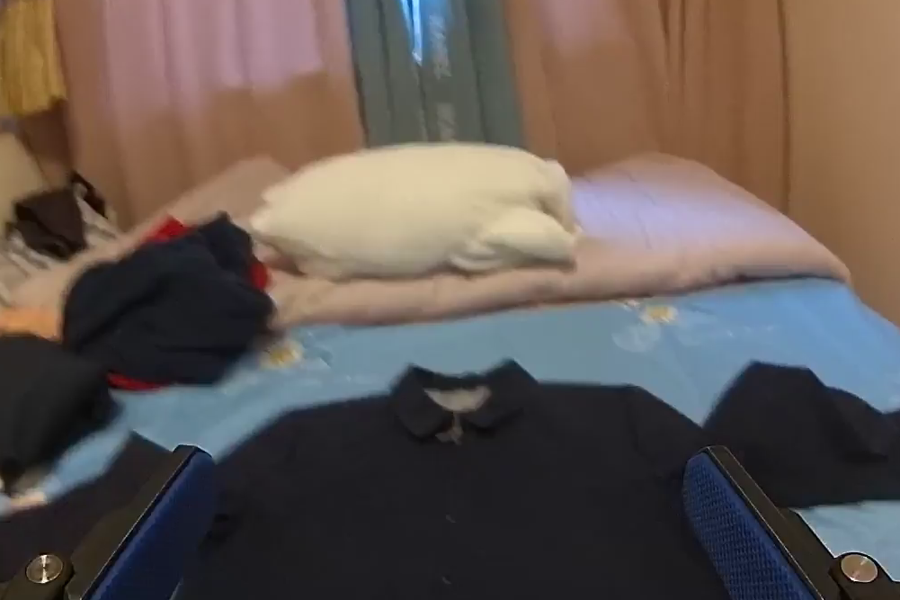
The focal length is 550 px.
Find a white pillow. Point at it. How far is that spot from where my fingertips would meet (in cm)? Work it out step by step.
Where the fingertips would meet: at (460, 442), depth ≈ 12.9 cm
White pillow: at (404, 211), depth ≈ 82.5 cm
Forward = object depth - fingertip depth = 82.5 - 12.9 = 69.6 cm
Right of the fingertips ≈ -7.9 cm
Down from the fingertips ≈ -15.4 cm
Total distance = √(forward² + right² + down²) = √(69.6² + (-7.9)² + (-15.4)²) = 71.7 cm
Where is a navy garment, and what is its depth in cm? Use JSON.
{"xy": [174, 312], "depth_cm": 74.2}
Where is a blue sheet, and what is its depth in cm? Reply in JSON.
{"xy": [794, 317], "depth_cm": 60.6}
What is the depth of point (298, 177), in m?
0.900
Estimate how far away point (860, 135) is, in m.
1.123
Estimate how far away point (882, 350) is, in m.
0.494
